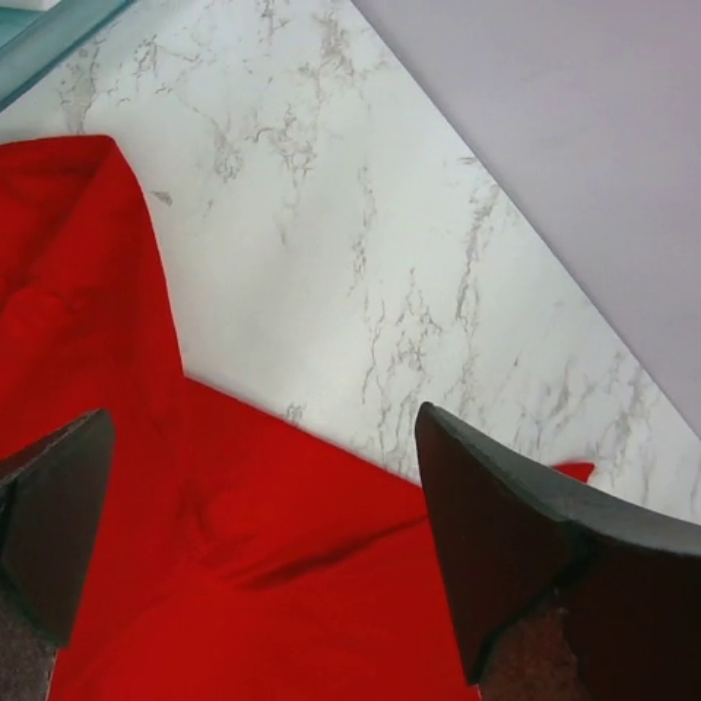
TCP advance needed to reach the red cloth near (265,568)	4 centimetres
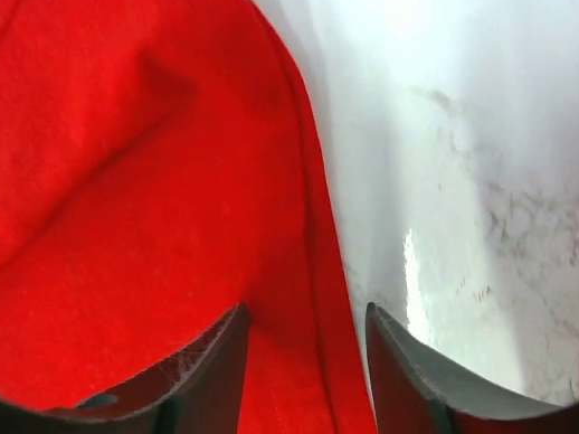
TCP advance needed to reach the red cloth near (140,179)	3 centimetres
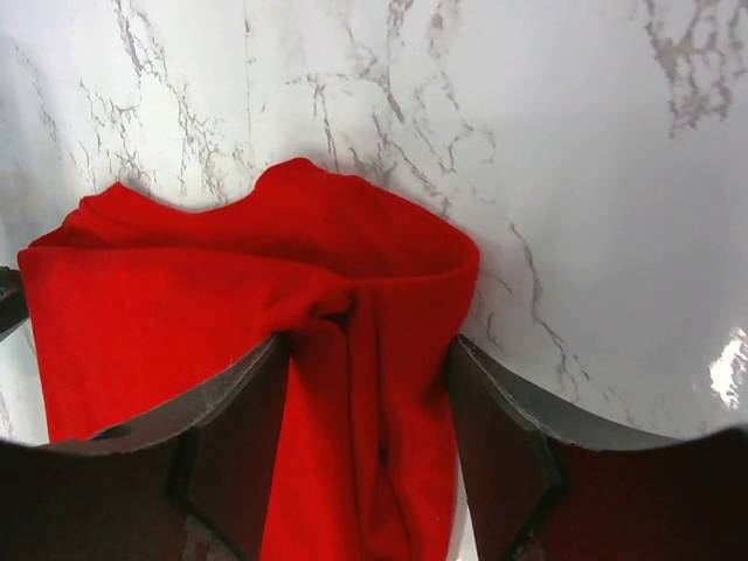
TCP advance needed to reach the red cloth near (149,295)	4 centimetres
